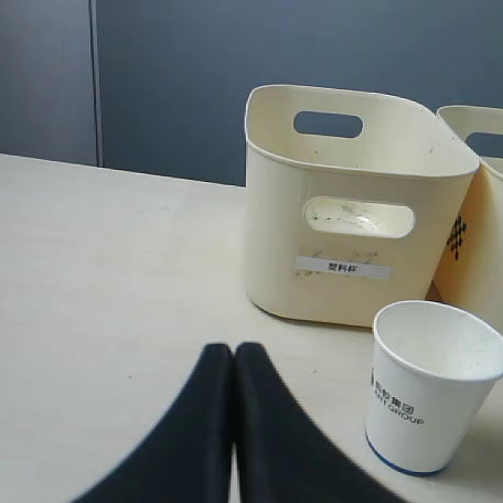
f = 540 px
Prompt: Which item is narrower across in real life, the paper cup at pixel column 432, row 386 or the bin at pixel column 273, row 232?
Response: paper cup

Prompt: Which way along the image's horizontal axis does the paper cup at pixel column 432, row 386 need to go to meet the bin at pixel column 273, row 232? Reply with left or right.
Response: left

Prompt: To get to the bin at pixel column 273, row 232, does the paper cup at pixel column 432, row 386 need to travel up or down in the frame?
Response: up

